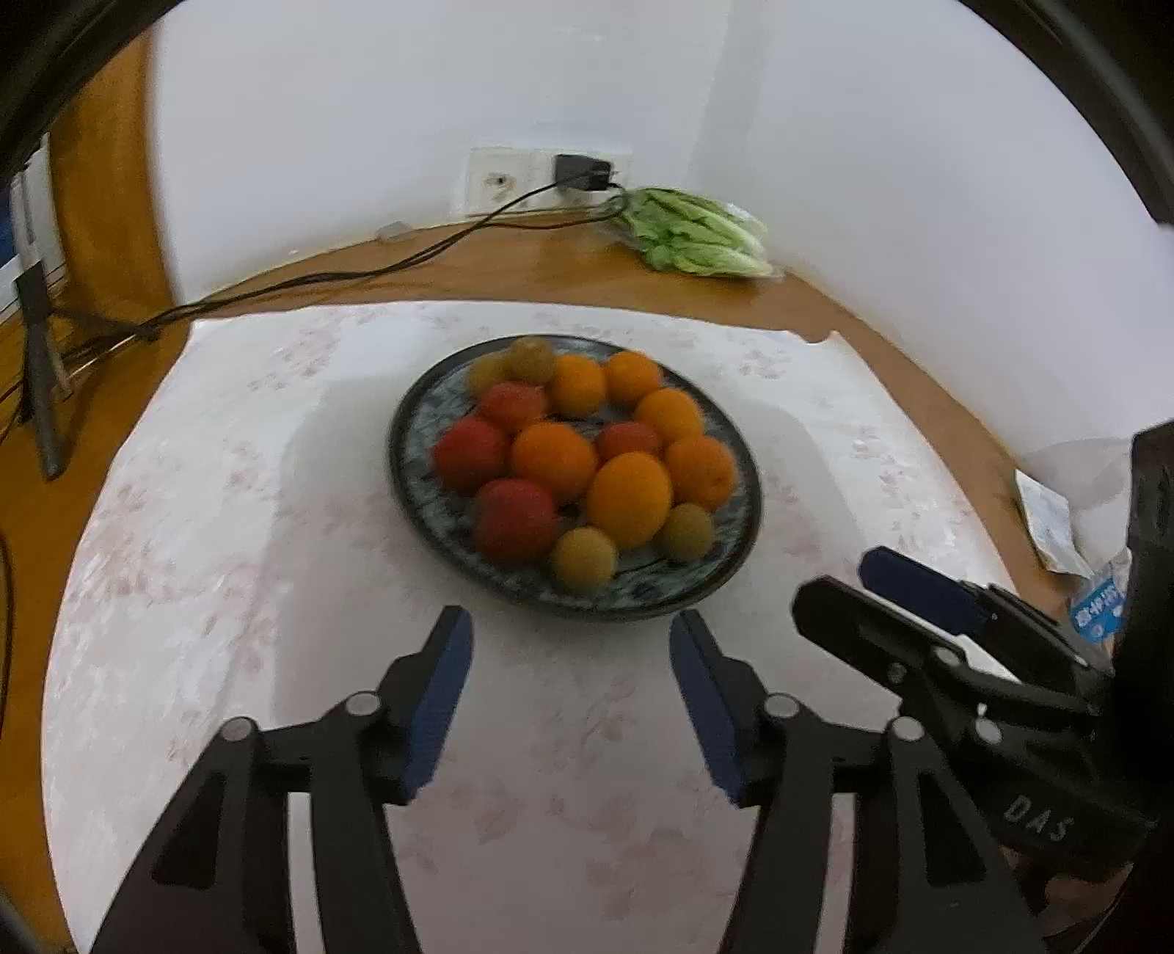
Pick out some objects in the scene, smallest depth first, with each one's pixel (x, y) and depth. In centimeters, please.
- red fruit: [516, 524], 14.8 cm
- white floral tablecloth: [249, 549], 15.5 cm
- orange fruit: [629, 498], 16.2 cm
- orange fruit: [553, 456], 17.1 cm
- red fruit: [472, 453], 17.2 cm
- round patterned plate: [645, 585], 17.3 cm
- orange fruit: [703, 472], 18.1 cm
- red fruit: [615, 439], 19.0 cm
- red fruit: [513, 406], 19.1 cm
- small brown fruit: [531, 360], 19.8 cm
- orange fruit: [674, 414], 20.6 cm
- orange fruit: [577, 387], 21.0 cm
- orange fruit: [631, 376], 21.8 cm
- black power adapter: [581, 172], 41.4 cm
- green lettuce: [677, 230], 42.0 cm
- white wall socket: [496, 176], 42.0 cm

